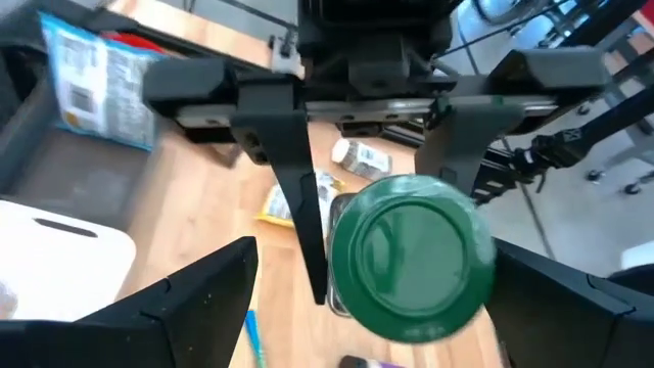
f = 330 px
Determine the axial distance between the fingertips and the packet @ 98,65. Answer in inches. Tell me briefly.
Answer:
About 12.0 in, forward only.
Give me the in-plane correction for aiming the gripper at the packet @ 98,65. Answer in inches. Answer in a sentence.
Answer:
10.9 in to the left and 2.3 in up should do it.
Determine whether the green-lidded jar is within 0.4 in of the end-effector fingertips.
Answer:
no
